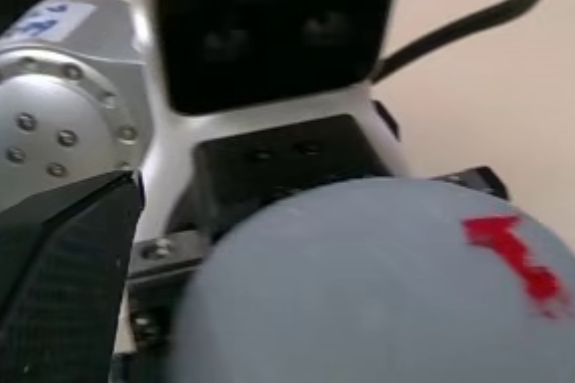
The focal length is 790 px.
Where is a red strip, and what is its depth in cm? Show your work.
Position in the image: (489, 231)
Edge pixels: (483, 219), (572, 308)
Size in the image = √((572 - 483)² + (308 - 219)²) = 126 px
Real size ≈ 1.4 cm
Depth = focal length · real size / size in the image = 790 · 1.4 / 126 = 8.8 cm
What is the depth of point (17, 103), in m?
0.21
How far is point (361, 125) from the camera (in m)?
0.16
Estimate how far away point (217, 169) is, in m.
0.15
